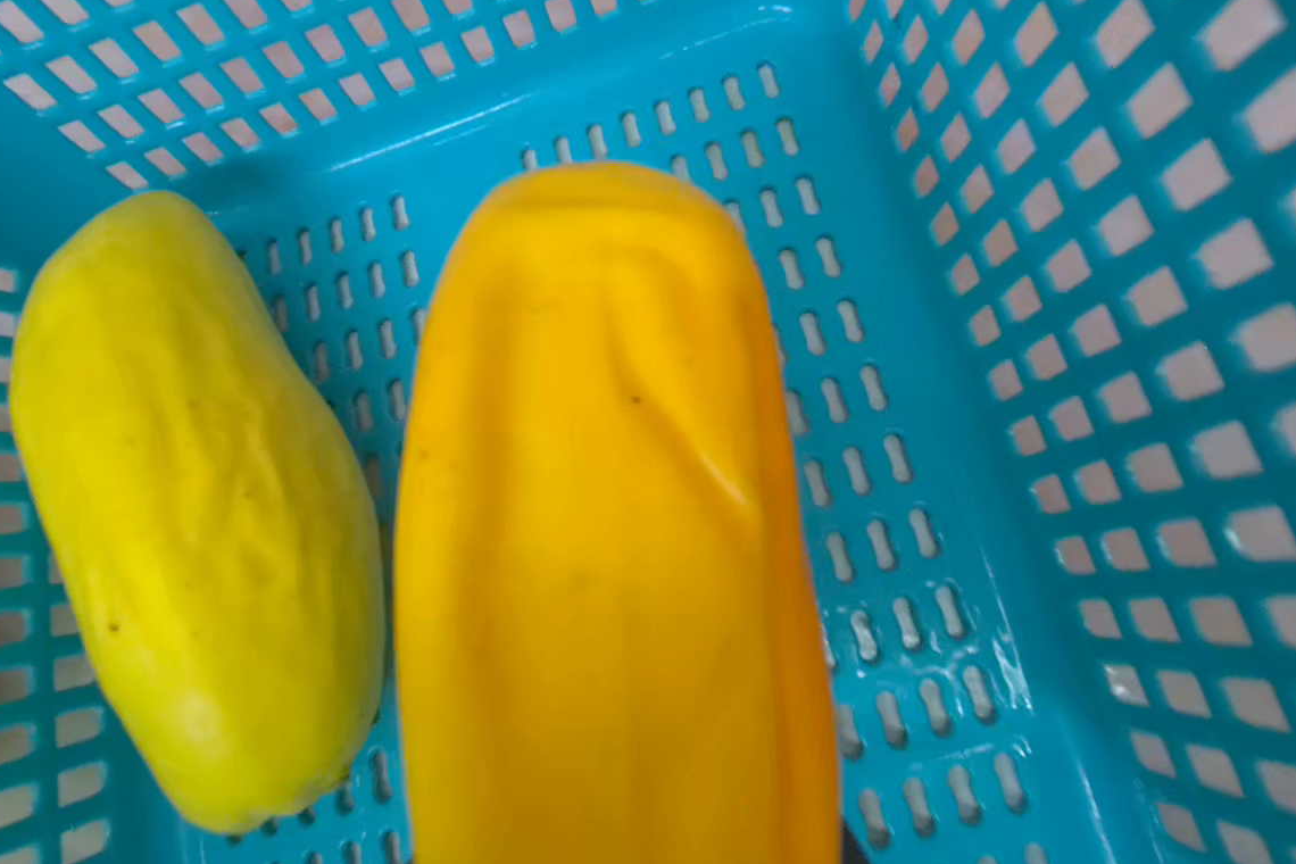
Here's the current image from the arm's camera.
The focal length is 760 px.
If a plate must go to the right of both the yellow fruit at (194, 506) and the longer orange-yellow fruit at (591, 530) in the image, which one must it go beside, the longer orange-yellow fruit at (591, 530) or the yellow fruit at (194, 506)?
the longer orange-yellow fruit
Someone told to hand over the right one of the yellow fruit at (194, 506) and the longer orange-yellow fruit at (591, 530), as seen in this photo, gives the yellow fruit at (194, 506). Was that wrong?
yes
